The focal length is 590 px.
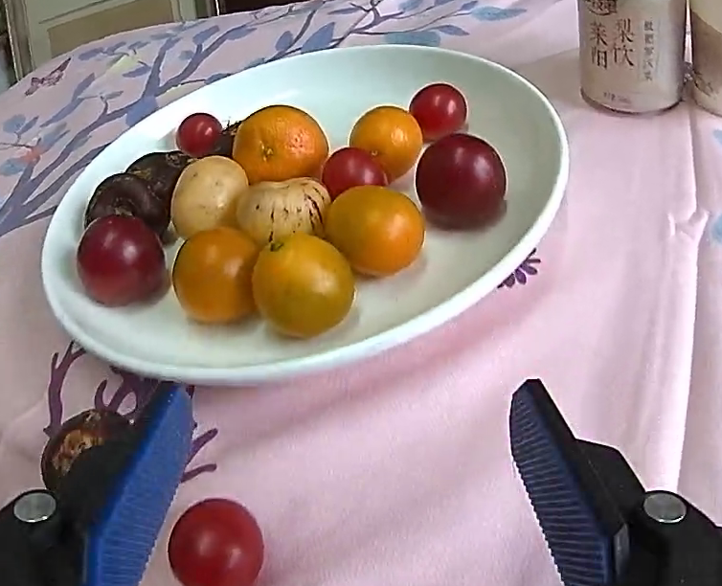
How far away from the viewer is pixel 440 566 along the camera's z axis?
15.9cm

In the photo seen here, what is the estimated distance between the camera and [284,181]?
0.242 m

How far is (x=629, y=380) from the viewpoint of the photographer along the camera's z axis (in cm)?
18.7

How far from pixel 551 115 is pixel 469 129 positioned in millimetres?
56

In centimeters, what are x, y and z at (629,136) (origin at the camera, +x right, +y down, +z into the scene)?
(14.5, -8.1, 28.6)

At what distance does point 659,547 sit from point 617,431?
114 mm

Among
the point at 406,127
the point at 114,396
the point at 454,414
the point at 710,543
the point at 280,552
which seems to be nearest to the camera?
the point at 710,543

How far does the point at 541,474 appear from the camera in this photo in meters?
0.100

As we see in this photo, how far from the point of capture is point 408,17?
0.452 m

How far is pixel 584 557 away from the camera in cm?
7.7

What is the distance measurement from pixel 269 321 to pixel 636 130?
0.722ft

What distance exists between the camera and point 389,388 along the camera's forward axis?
208 millimetres

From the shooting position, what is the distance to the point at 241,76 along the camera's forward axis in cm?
35.6

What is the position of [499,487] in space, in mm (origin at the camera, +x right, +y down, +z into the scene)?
(43, 61, 173)

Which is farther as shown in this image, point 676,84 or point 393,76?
point 393,76

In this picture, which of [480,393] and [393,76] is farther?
[393,76]

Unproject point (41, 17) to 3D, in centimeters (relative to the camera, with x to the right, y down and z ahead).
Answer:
(-78.0, -65.3, 116.9)

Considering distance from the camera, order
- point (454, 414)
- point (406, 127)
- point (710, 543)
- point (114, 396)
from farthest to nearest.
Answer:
point (406, 127) > point (114, 396) > point (454, 414) > point (710, 543)

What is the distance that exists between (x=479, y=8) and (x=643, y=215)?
0.280 metres

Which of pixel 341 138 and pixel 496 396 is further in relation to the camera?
pixel 341 138

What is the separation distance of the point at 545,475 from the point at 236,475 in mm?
125

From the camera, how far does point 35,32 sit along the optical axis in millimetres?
1192

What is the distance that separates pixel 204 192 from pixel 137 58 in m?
0.359
